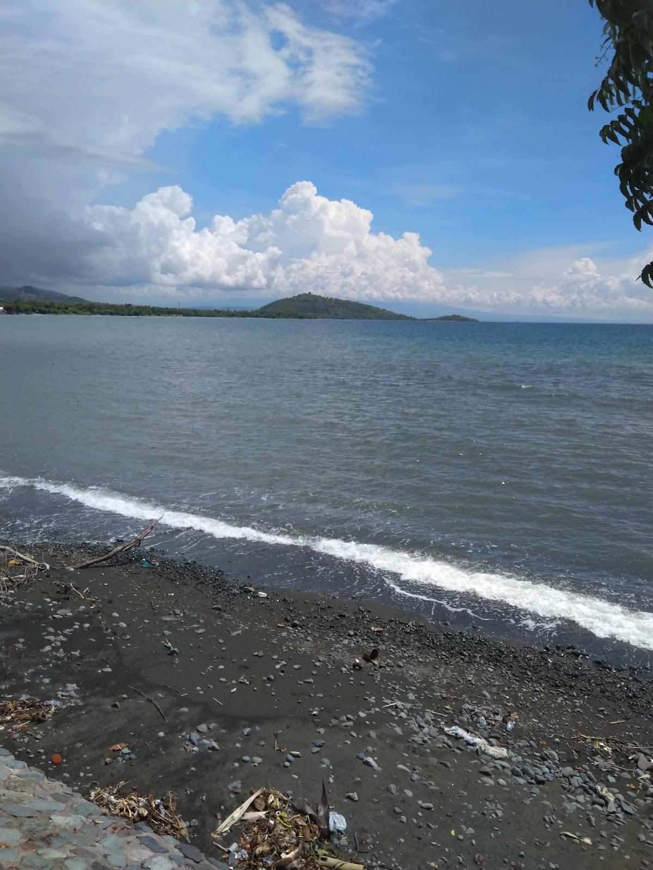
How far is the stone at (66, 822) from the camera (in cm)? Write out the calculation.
Opposite edges: (49, 819), (87, 820)
Real span ≈ 36.6 cm
Span in the image = sqrt((87 - 49)^2 + (820 - 819)^2) = 38 px
Focal length ≈ 570 px
Distance from the camera = focal length * real span / span in the image = 570 * 36.6 / 38 = 549.0 cm
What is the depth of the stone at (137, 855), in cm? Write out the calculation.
Opposite edges: (125, 854), (153, 854)
Real span ≈ 27.0 cm
Span in the image = 153 - 125 = 28 px
Distance from the camera = focal length * real span / span in the image = 570 * 27.0 / 28 = 549.6 cm
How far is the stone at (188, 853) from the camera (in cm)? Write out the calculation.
Opposite edges: (177, 844), (202, 860)
Real span ≈ 30.6 cm
Span in the image = sqrt((202 - 177)^2 + (860 - 844)^2) = 30 px
Distance from the camera = focal length * real span / span in the image = 570 * 30.6 / 30 = 581.4 cm
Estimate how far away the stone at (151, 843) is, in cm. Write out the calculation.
Opposite edges: (140, 836), (165, 853)
Real span ≈ 29.9 cm
Span in the image = sqrt((165 - 140)^2 + (853 - 836)^2) = 30 px
Distance from the camera = focal length * real span / span in the image = 570 * 29.9 / 30 = 568.1 cm
